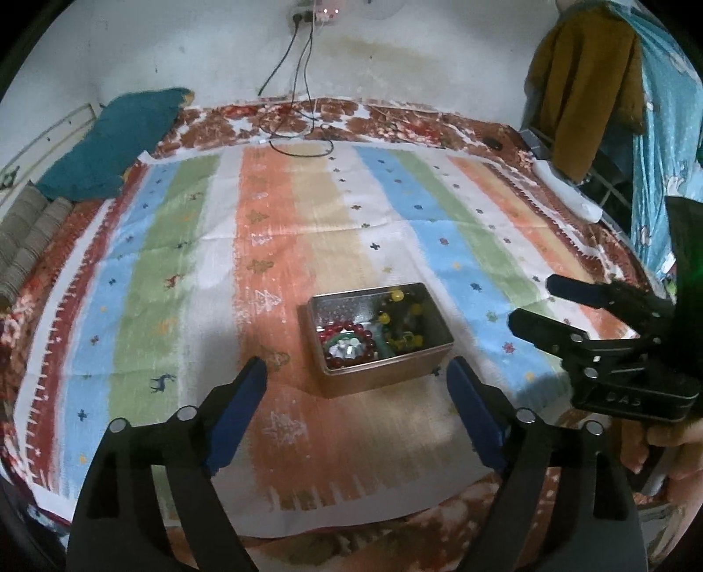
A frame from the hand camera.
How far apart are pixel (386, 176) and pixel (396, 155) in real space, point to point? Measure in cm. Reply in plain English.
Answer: Straight-line distance, pixel (386, 176) to pixel (396, 155): 17.4 centimetres.
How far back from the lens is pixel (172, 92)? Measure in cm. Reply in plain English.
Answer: From where the picture was taken, pixel (172, 92) is about 63.4 centimetres away.
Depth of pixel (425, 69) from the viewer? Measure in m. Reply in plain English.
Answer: The estimated depth of pixel (425, 69) from the camera is 0.849 metres.
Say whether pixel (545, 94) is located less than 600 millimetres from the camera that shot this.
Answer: No
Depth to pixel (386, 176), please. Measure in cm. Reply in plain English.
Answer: The estimated depth of pixel (386, 176) from the camera is 62.9 centimetres.
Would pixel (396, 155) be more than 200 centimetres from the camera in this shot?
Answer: No
